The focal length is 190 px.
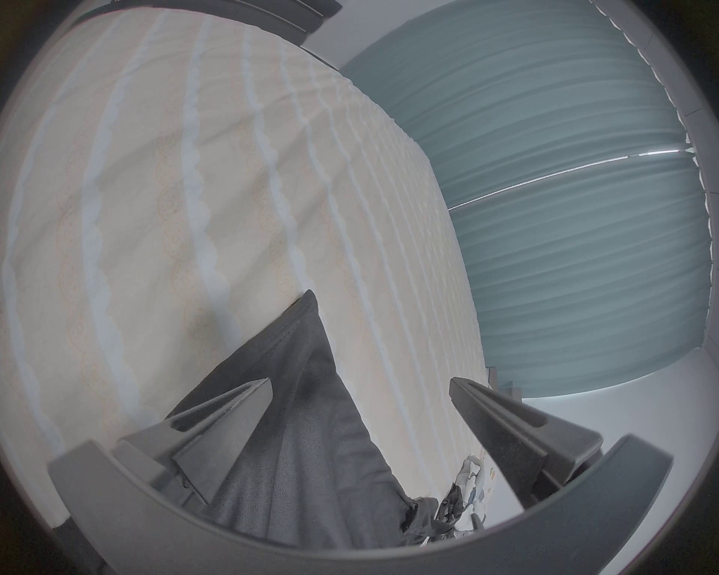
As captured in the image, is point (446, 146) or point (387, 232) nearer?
point (387, 232)

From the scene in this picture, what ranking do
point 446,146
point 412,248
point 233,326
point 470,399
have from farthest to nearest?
point 446,146 > point 412,248 > point 233,326 > point 470,399

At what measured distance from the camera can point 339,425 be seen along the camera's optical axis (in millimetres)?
161

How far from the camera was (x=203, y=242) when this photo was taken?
10.9 cm

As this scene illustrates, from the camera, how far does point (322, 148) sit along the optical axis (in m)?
0.228

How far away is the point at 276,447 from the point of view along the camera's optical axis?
0.375ft

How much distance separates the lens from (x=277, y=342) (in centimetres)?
13.9

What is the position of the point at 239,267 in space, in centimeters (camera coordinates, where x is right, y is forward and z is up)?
(-8.7, 12.8, 1.5)

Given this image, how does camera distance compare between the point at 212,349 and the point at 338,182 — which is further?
the point at 338,182

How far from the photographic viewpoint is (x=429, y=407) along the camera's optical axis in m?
0.325

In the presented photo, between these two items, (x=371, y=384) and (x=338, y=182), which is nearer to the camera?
(x=371, y=384)

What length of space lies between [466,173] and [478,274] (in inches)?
27.14

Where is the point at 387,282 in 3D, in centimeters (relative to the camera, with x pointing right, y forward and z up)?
(4.1, 28.4, 0.7)

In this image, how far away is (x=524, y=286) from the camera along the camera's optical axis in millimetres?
1071

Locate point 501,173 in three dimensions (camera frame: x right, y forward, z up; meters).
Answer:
(0.893, 0.939, 0.718)

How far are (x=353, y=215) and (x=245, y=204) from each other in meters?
0.148

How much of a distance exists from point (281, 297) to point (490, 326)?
1574mm

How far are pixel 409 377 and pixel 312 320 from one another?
202 millimetres

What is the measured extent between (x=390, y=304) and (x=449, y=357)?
0.312 m

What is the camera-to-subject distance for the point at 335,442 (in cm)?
15.1

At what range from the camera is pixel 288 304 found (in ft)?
0.508

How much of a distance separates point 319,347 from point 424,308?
27.0cm

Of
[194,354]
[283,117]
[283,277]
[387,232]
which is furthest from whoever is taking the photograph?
[387,232]
